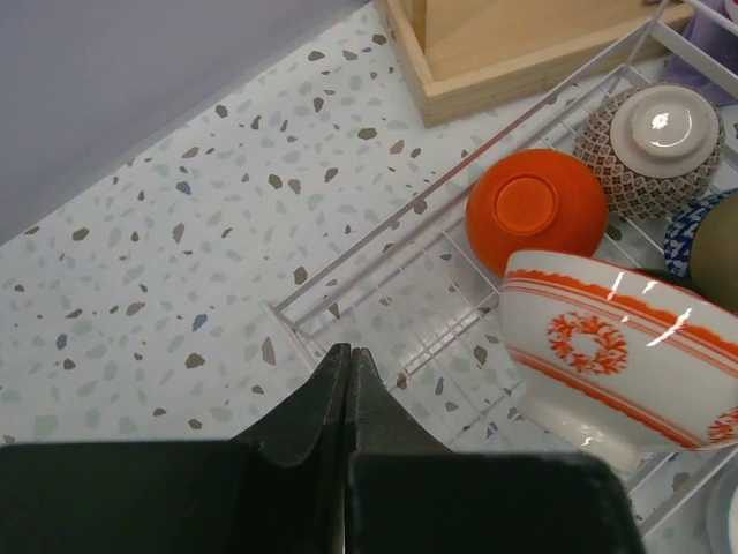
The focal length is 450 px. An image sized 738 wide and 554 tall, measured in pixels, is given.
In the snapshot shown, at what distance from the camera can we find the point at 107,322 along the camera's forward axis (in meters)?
0.453

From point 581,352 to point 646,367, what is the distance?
0.020 metres

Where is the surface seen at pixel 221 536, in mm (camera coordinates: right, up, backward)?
(-11, -19, -32)

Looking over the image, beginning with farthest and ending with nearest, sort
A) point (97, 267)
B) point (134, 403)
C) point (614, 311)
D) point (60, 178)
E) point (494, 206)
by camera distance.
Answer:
point (60, 178), point (97, 267), point (134, 403), point (494, 206), point (614, 311)

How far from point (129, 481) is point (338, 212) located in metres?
0.442

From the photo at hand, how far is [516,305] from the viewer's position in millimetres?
181

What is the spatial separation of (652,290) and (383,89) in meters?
0.432

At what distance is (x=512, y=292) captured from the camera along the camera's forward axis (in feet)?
0.603

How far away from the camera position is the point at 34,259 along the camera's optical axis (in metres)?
0.483

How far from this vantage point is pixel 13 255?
0.486 m

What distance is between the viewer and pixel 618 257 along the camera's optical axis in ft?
1.392

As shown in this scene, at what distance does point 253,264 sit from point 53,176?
267 millimetres

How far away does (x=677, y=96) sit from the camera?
0.339 m

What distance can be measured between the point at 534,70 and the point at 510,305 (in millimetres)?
355

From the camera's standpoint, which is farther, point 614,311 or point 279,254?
point 279,254

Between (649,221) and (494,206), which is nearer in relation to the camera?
(494,206)

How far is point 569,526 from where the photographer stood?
0.030 meters

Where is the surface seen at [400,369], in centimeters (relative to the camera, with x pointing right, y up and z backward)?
(2.2, -8.2, -41.3)

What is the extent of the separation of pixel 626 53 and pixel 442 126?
8.04 inches

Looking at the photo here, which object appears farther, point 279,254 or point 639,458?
point 279,254

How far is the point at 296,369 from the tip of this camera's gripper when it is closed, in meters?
0.287

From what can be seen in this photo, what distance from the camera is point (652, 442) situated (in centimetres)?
15.6

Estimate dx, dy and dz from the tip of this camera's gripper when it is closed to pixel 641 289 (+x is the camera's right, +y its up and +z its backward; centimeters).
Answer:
(9.3, 2.2, 0.5)

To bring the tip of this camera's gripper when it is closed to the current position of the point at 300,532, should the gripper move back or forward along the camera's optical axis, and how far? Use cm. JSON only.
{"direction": "back", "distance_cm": 9.2}

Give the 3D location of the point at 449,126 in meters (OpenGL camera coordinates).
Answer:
(0.078, 0.166, -0.483)

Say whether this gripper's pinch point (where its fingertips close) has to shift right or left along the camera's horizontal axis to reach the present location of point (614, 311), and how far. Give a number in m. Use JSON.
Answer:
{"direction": "right", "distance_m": 0.087}

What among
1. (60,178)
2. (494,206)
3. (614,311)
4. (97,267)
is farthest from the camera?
(60,178)
